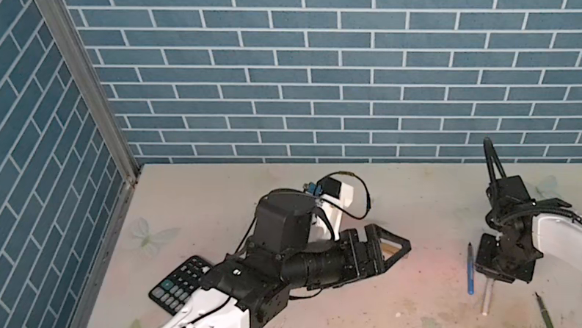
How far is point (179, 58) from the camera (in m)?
1.050
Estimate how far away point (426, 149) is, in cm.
123.1
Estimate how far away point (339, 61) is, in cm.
105.5
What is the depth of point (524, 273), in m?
0.943
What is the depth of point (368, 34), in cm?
101.3
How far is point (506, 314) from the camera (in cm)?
99.7
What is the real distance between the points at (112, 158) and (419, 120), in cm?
68.7
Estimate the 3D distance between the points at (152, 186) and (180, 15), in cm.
40.9
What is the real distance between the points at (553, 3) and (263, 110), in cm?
60.2
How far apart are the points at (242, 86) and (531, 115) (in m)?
0.612
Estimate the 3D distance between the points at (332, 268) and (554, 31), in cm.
65.3
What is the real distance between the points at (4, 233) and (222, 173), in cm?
47.1
